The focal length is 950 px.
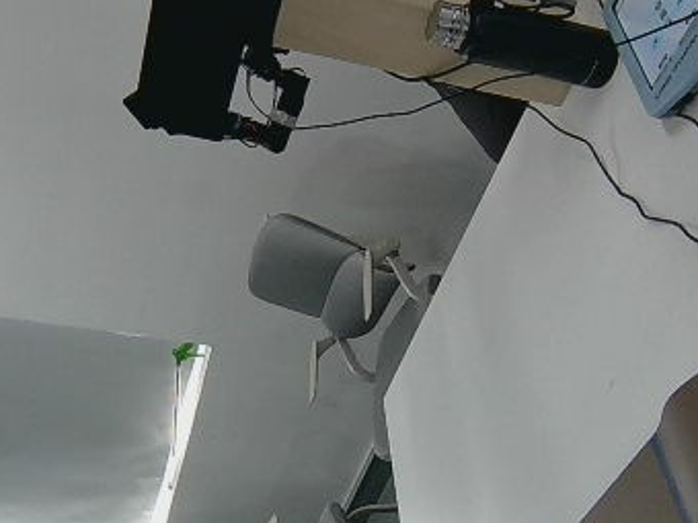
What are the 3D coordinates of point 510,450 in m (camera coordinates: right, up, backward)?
(0.213, -0.250, -1.250)

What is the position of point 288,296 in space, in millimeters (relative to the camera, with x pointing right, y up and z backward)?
(-180, -104, -2802)

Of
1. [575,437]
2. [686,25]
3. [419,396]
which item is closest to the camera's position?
[686,25]

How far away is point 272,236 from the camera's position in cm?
263.0

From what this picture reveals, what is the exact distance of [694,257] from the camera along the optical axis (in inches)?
37.01

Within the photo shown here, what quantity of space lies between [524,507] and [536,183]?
1.425 ft

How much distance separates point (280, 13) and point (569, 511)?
68.0cm

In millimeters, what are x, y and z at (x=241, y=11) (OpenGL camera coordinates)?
(-129, 298, -1143)

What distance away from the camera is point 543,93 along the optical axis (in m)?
1.241

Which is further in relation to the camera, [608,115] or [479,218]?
[479,218]

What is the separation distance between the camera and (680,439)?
2.417ft

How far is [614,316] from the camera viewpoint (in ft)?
3.484

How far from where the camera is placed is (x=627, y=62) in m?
1.071

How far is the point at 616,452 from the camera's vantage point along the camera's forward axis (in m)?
1.013

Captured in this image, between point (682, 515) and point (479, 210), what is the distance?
2.638 feet

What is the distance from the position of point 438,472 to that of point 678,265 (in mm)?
637

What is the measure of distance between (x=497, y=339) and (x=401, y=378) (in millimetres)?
396

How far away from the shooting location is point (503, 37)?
44.20 inches

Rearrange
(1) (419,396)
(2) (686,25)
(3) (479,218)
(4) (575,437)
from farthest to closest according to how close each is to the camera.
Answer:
(1) (419,396)
(3) (479,218)
(4) (575,437)
(2) (686,25)

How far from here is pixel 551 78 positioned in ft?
3.869

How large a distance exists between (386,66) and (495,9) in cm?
16.3

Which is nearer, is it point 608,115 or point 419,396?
point 608,115

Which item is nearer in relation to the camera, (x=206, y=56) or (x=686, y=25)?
(x=686, y=25)
